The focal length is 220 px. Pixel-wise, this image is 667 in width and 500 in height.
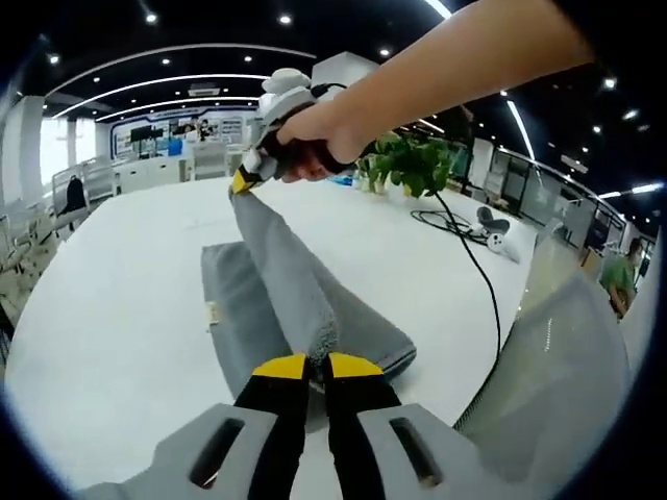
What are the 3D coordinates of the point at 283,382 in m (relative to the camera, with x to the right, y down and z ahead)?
(-0.018, 0.051, 0.077)

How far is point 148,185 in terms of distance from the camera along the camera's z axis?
6.378 feet

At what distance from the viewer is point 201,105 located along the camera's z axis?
456.4cm

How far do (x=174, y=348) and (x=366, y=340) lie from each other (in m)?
0.217

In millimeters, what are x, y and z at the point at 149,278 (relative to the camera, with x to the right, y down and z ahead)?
(-291, 37, 273)

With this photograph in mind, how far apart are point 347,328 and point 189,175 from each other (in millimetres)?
3067

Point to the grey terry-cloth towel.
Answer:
(282,302)

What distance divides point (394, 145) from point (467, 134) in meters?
1.506

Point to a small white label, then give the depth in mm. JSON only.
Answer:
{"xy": [214, 313], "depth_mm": 247}

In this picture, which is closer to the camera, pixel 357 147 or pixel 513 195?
pixel 357 147

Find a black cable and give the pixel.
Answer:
[474, 266]

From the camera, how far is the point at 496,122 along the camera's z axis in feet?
11.543

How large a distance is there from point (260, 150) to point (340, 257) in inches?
9.35

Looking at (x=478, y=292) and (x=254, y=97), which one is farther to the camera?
(x=254, y=97)

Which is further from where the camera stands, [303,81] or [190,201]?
[190,201]

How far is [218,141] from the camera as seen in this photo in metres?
2.376

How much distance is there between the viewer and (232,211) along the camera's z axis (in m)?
0.565

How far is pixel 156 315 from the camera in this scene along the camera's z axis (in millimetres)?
218

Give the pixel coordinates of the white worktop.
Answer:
(116,282)

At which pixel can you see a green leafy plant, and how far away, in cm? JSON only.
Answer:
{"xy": [412, 167], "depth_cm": 72.9}

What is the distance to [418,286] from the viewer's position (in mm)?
356

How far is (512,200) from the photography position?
15.648 feet
